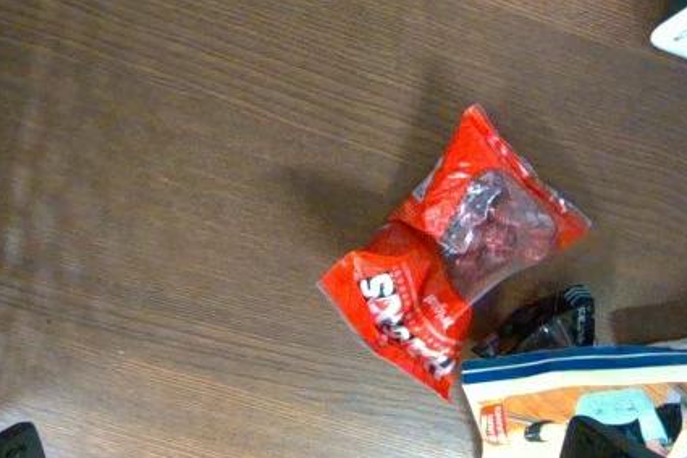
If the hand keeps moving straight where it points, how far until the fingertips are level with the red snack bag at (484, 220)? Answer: 217mm
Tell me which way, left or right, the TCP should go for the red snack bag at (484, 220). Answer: right
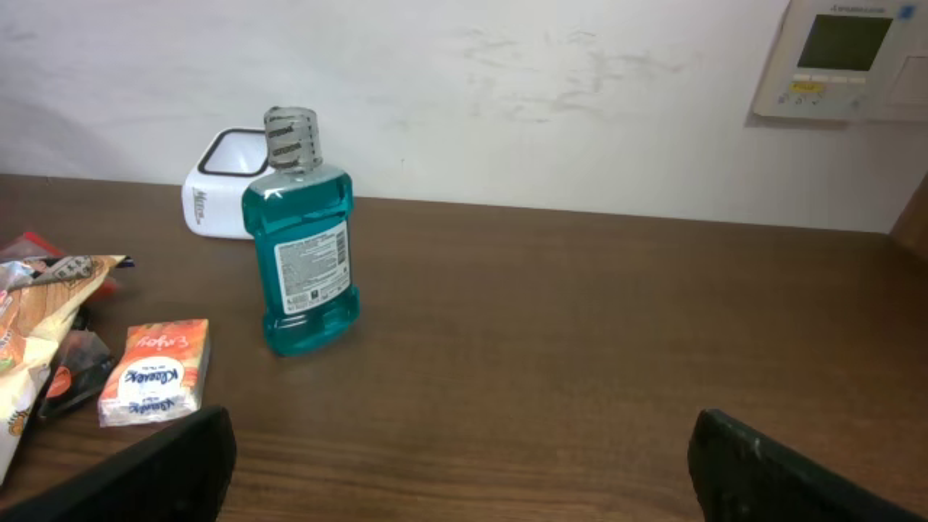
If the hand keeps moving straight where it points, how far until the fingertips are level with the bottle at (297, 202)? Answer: 220mm
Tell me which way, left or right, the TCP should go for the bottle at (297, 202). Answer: left
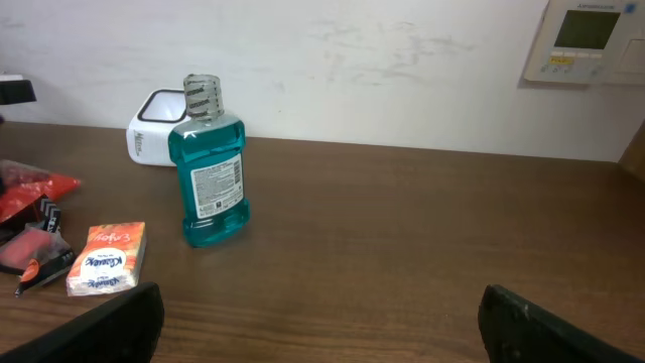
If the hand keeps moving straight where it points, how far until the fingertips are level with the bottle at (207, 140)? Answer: 220mm
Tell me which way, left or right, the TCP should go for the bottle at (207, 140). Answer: left
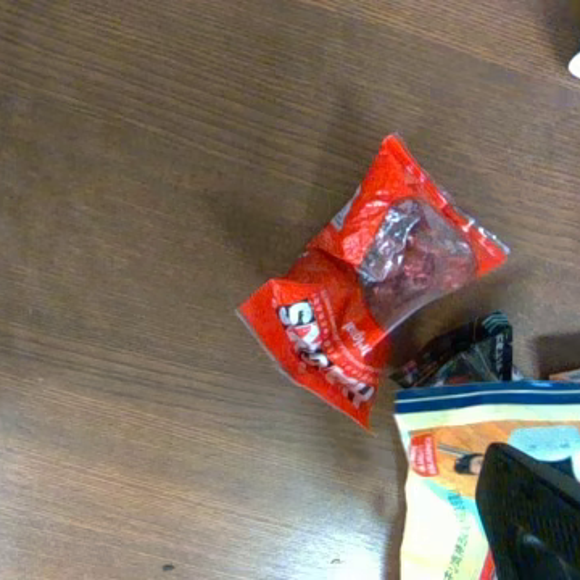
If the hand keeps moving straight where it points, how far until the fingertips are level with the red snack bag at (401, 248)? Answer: 217mm
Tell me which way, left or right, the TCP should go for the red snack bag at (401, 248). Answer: right
